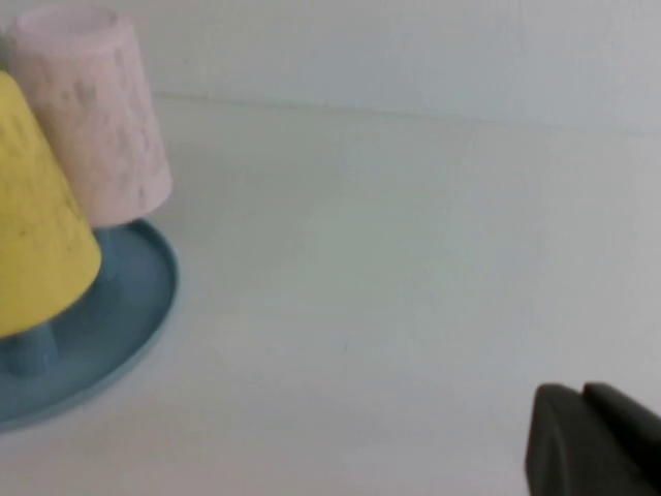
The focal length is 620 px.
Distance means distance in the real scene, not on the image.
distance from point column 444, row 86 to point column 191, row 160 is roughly 24.3 centimetres
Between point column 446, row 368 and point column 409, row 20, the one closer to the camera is point column 446, row 368.
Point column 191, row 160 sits 49.8 centimetres from the camera.
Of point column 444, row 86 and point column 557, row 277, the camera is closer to point column 557, row 277.
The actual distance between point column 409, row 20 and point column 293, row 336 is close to 32.2 centimetres.
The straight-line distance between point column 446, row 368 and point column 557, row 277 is 12.2 centimetres.
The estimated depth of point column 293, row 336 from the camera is 35.7 centimetres.
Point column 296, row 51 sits 56.4 centimetres from the camera.
